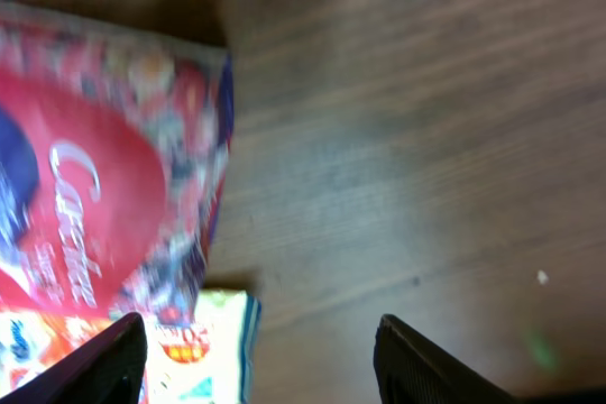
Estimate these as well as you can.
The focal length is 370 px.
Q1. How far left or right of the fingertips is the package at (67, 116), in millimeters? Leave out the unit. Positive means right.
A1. -57

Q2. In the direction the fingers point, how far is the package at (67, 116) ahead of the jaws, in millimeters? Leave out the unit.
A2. 37

